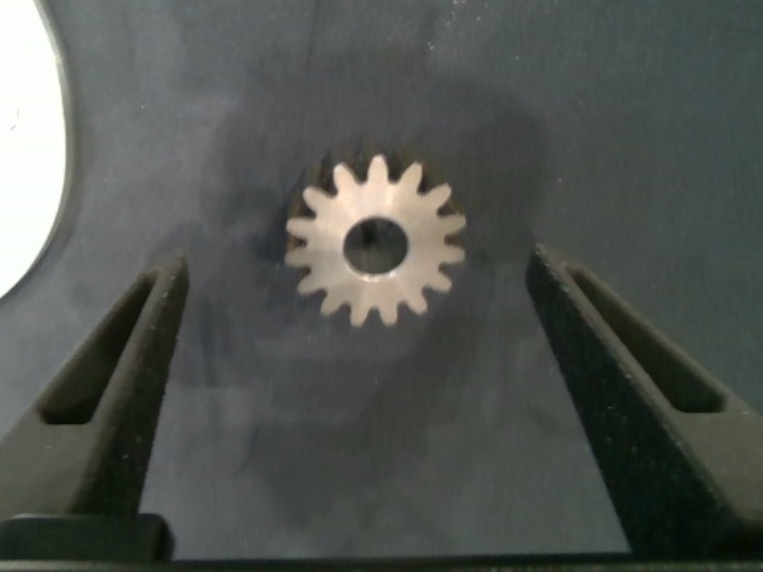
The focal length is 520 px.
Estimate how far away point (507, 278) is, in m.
0.149
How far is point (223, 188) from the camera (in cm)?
13.8
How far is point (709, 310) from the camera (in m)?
0.153
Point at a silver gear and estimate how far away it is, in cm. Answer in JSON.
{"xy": [374, 199], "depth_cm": 11.6}
